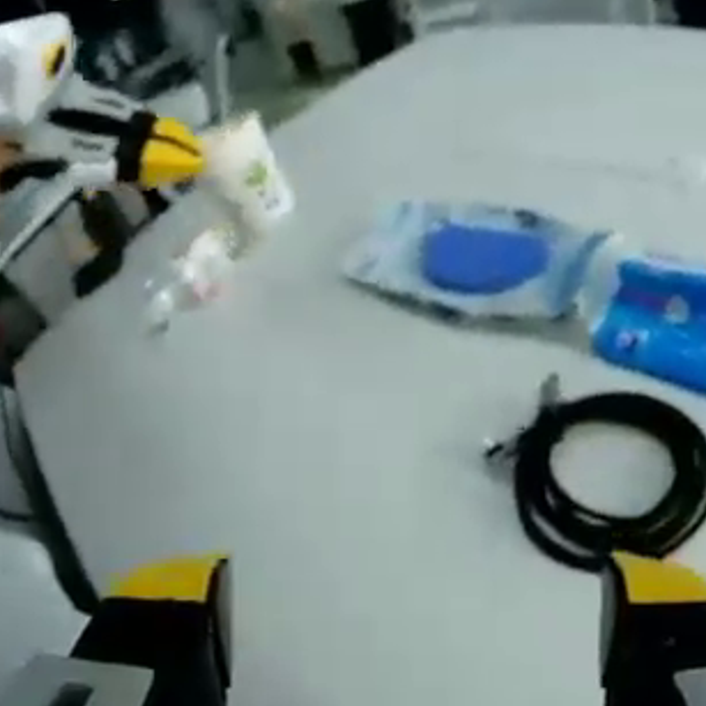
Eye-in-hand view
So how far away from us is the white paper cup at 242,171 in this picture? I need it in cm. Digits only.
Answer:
32.3
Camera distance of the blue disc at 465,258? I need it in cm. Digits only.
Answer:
37.9
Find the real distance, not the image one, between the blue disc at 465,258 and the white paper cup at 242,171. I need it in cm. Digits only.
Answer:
18.3
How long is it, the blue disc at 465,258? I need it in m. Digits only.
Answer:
0.099
